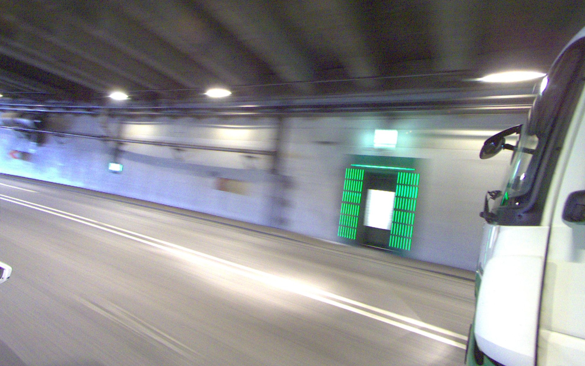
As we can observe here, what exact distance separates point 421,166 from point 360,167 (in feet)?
5.76

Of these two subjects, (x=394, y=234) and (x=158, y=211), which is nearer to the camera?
(x=394, y=234)

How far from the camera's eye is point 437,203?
27.0 feet

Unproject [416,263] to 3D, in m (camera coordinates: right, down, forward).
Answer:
(3.18, 1.81, 7.80)

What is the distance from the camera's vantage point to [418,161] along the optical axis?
8.56 meters

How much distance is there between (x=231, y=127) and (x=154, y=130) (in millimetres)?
4643

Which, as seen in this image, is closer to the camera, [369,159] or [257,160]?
[369,159]

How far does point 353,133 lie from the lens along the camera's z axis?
379 inches

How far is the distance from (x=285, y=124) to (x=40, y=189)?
38.1 ft

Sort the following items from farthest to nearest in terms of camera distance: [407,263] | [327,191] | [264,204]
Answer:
[264,204] > [327,191] > [407,263]

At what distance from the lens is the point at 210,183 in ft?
41.0

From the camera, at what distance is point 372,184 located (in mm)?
10103

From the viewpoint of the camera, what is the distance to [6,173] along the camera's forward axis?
19.1 meters

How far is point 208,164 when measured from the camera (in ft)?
41.4

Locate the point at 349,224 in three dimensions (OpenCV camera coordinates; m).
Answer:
(1.75, 0.99, 9.41)

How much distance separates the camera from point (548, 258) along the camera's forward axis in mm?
1555

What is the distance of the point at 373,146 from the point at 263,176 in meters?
4.18

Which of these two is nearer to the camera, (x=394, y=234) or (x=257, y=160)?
(x=394, y=234)

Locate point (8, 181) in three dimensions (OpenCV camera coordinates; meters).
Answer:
(-14.12, -0.44, 14.87)

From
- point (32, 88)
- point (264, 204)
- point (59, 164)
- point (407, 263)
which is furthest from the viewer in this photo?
point (59, 164)

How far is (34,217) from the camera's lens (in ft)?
24.1

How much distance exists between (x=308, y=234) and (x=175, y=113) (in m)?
8.54

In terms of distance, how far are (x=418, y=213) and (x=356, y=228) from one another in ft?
6.32
